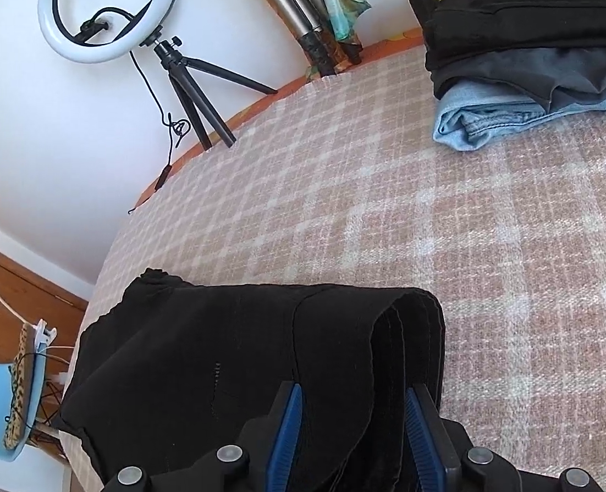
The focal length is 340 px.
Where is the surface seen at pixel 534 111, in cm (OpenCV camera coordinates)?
(14.4, -9.6, 17.1)

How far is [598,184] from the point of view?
13.0cm

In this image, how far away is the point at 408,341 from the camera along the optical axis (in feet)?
0.420

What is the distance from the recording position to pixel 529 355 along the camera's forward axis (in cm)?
11.5

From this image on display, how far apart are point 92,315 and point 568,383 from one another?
74.8 cm

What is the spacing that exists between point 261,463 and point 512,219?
6.39 inches

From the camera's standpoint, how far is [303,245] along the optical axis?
0.245 metres

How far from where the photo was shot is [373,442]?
12.3cm

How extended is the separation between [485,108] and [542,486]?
0.677 feet

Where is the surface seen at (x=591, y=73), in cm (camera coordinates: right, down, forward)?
(15.9, -11.3, 12.5)

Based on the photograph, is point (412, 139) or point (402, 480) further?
point (412, 139)

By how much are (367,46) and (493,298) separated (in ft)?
1.385

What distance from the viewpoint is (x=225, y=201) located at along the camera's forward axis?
1.243ft

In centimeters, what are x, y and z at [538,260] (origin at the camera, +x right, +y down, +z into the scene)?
(11.1, 0.3, 13.4)

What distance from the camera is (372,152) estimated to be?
0.847 ft

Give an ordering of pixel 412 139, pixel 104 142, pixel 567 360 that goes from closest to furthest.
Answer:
pixel 567 360 < pixel 412 139 < pixel 104 142

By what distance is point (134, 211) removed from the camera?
0.742 m

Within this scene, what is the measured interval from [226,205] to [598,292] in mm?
342

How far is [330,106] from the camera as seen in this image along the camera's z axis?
0.352 metres

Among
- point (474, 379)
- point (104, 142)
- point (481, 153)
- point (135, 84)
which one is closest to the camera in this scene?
point (474, 379)

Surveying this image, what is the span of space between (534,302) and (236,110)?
579 mm

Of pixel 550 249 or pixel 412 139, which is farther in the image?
pixel 412 139

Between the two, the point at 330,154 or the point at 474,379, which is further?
the point at 330,154
